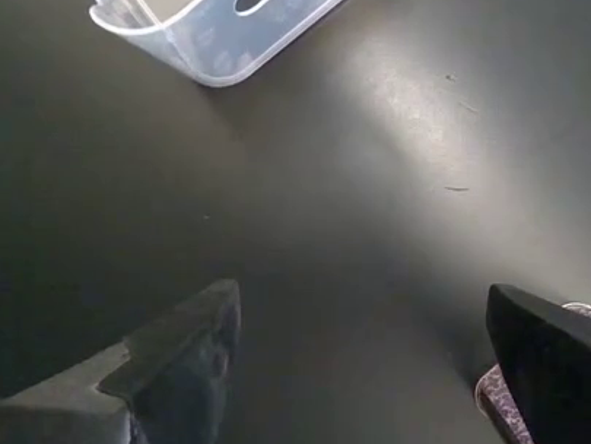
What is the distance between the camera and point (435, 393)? 0.215 m
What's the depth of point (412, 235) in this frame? 0.220 m
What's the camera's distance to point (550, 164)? 0.210 m
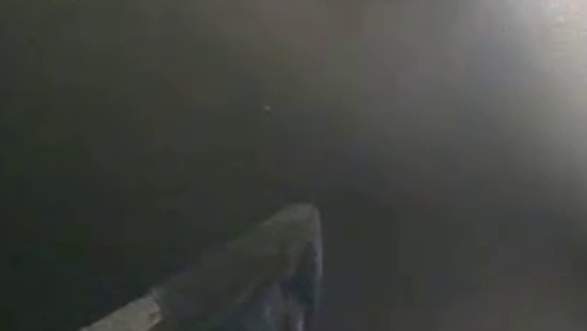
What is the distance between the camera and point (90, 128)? 0.263 m
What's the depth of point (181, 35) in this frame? 0.252 m
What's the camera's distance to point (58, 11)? 0.266 m
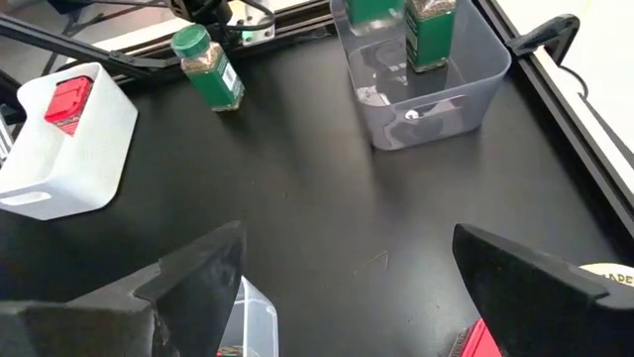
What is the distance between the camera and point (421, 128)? 0.317 m
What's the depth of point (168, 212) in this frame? 0.383 m
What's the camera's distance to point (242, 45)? 0.488 m
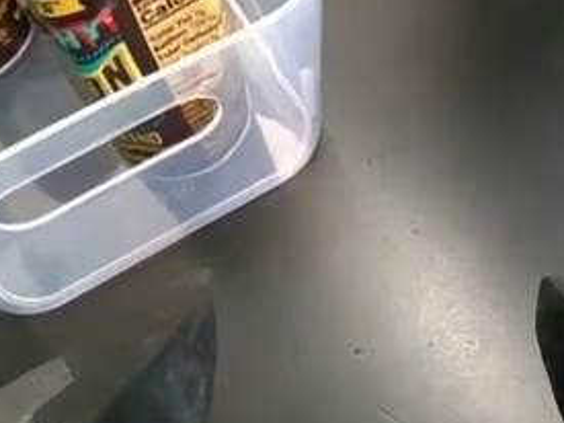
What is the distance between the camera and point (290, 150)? 0.210 m
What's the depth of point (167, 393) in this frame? 0.083 m
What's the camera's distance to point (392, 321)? 0.198 m
